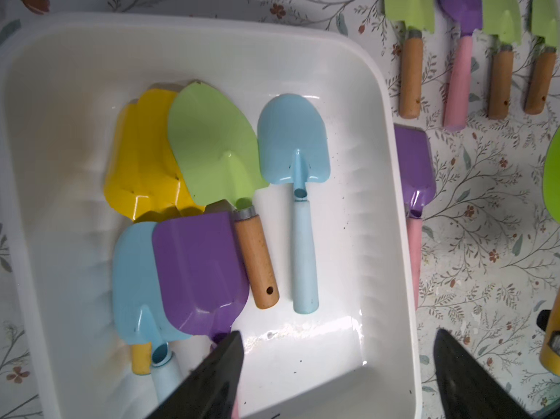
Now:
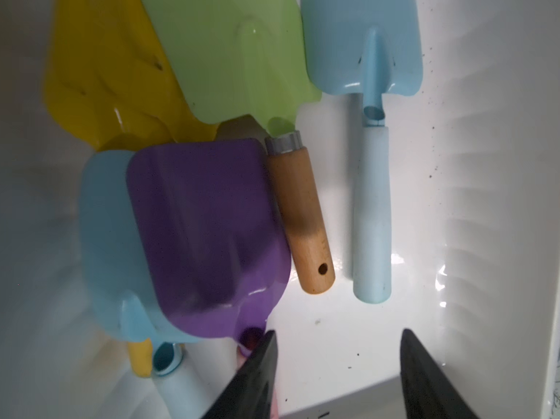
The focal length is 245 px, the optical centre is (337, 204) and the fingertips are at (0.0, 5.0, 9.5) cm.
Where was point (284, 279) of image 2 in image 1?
[244, 300]
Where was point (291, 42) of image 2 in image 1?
[251, 157]
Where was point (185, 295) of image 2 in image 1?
[181, 305]
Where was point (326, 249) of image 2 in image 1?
[272, 277]
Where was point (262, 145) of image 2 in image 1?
[232, 215]
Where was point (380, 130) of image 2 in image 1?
[303, 203]
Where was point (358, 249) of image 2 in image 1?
[294, 277]
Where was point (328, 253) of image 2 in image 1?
[274, 280]
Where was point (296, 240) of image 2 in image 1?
[252, 272]
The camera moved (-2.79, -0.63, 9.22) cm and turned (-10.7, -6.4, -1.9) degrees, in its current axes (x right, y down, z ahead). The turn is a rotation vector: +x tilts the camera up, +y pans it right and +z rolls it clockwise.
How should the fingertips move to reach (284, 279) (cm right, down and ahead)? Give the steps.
Same point in image 1: (244, 300)
Lens distortion: small, but non-square pixels can throw off triangulation
Estimated depth ≈ 13.2 cm
Right of the camera ≈ -2.8 cm
Down from the camera ≈ 3.8 cm
Offset = (right, down, depth) - fingertips = (-2.8, 3.8, 13.2) - (0.0, 5.0, 9.5) = (-2.8, -1.2, 3.7) cm
Between the fingers? no
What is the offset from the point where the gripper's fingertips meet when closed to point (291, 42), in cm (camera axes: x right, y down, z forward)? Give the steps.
Same point in image 1: (251, 157)
Lens distortion: small
With the camera's turn undone = (251, 157) rotated by (10.7, 6.4, 1.9) degrees = (279, 107)
Parallax in y = 107 - 42 = 65 px
Pixels from centre = 107 - 204 = -97 px
Depth = (focal length * move down - pixels from centre * move ahead) / parallax = (245 * (-0.63) - (-97) * 9.22) / 65 = (-154.35 - (-894.34)) / 65 = 739.99 / 65 = 11.4 cm
Right of the camera ≈ -2.1 cm
Down from the camera ≈ -7.1 cm
Offset = (right, down, depth) - fingertips = (-2.1, -7.1, 11.4) - (0.0, 5.0, 9.5) = (-2.1, -12.1, 1.9) cm
Between the fingers? no
